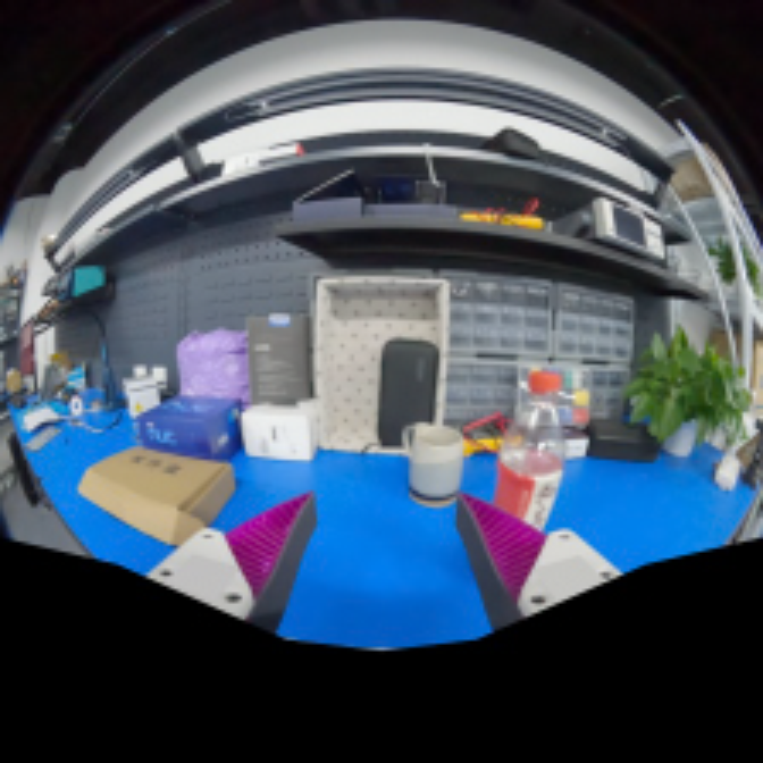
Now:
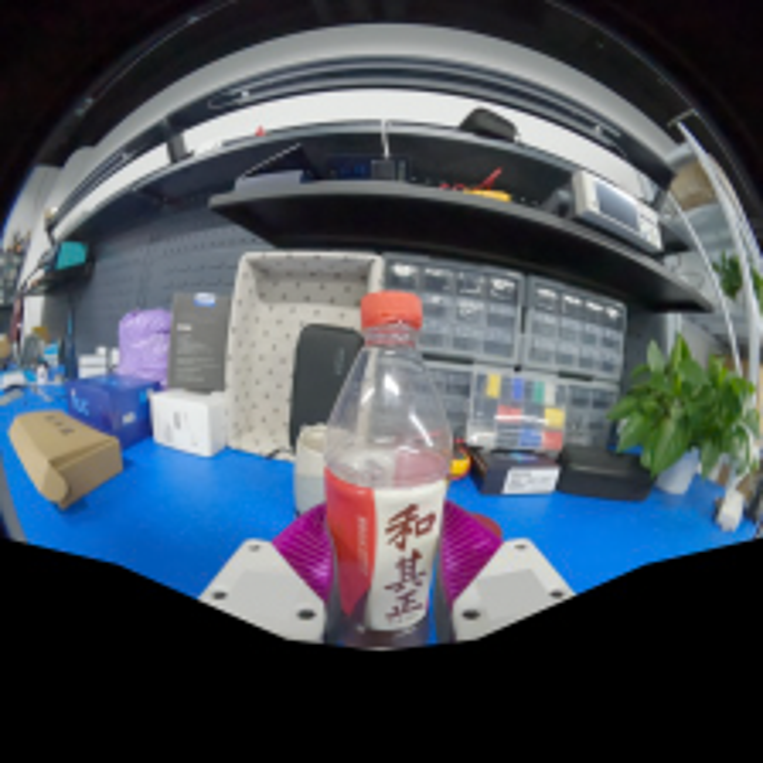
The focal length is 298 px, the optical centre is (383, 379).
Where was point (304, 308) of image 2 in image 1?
[376, 322]
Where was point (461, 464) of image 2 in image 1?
hidden
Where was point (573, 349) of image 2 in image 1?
[593, 340]
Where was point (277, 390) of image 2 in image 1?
[358, 393]
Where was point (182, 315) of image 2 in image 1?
[258, 336]
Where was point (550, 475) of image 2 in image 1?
[581, 444]
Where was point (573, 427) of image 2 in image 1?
[595, 403]
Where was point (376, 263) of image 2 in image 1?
[443, 287]
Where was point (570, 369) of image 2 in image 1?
[591, 357]
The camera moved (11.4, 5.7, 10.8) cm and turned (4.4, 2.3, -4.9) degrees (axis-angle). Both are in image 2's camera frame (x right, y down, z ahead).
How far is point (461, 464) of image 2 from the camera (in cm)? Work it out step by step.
Match in image 1: hidden, so can't triangulate
Estimated depth ≈ 46.3 cm
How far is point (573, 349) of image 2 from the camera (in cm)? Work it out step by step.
Match in image 1: (593, 340)
Lens distortion: too large to triangulate
Estimated depth ≈ 52.0 cm
